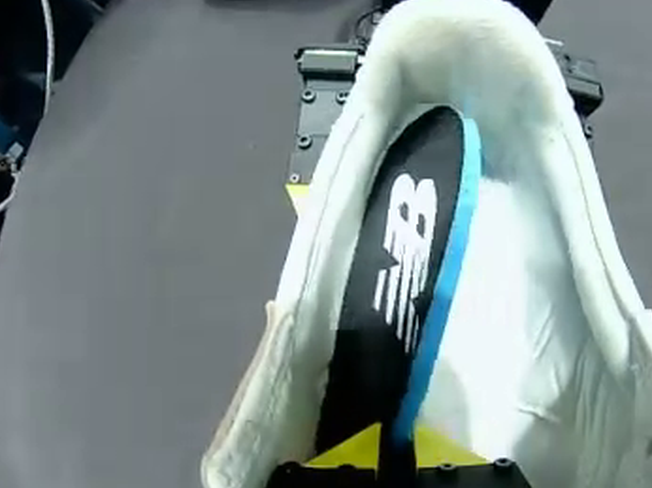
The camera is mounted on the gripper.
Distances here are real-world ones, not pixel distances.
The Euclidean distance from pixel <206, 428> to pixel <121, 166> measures 18 cm.
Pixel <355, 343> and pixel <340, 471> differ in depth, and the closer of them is pixel <340, 471>.
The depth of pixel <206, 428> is 17 cm.
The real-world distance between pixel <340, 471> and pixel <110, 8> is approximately 55 cm.
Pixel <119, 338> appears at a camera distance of 20 cm.
